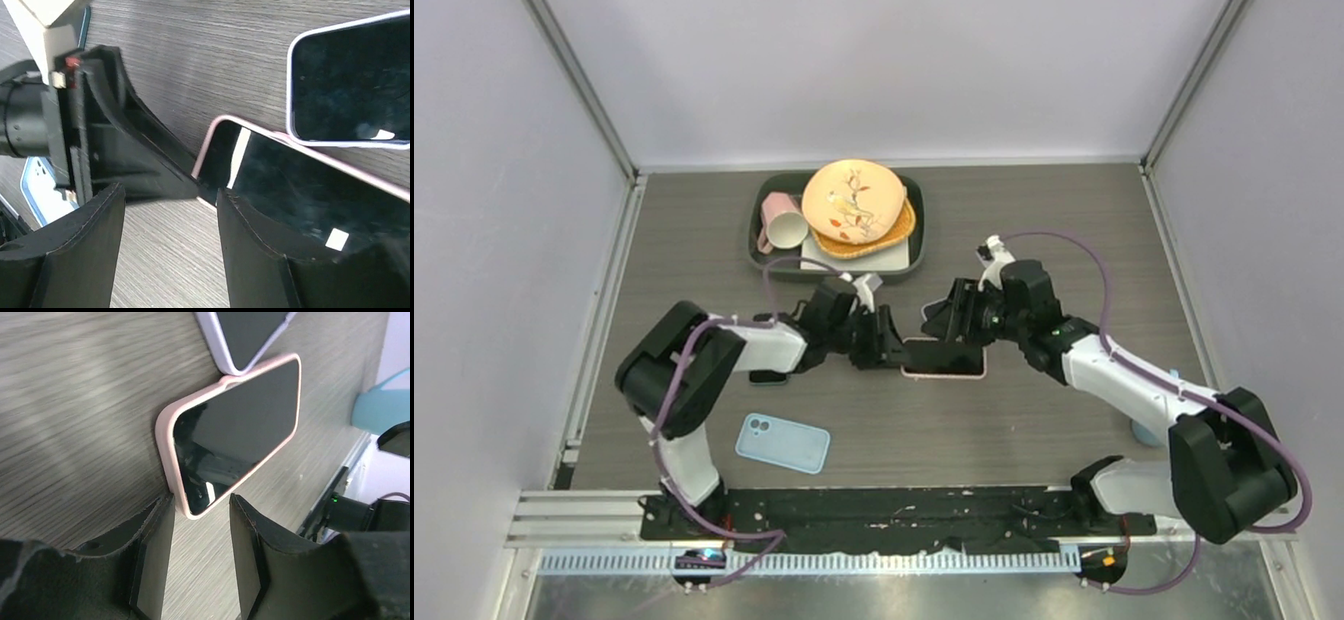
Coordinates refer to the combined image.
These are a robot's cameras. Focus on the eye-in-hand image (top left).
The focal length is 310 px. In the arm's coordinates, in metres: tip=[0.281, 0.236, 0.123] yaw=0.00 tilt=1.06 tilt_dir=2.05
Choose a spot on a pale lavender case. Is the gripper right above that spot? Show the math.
Pale lavender case: pixel (357, 79)
Where the gripper would land: (254, 183)
Error right in the picture ≈ 0.067 m
Error up in the picture ≈ 0.065 m
Picture right, in the arm's axes = (cos(yaw), sin(yaw)) = (cos(0.00), sin(0.00)) = (1.000, 0.000)
Picture up, in the arm's axes = (-sin(yaw), cos(yaw)) = (0.000, 1.000)
Move = error right * picture right + error up * picture up = 0.067 * (1.000, 0.000) + 0.065 * (0.000, 1.000) = (0.067, 0.065) m
Target = tip + move = (0.281, 0.236) + (0.067, 0.065) = (0.348, 0.301) m
Distance to move = sqrt(0.067^2 + 0.065^2) = 0.093 m
Lined up (within 0.02 m)? 0.093 >= 0.02, so no
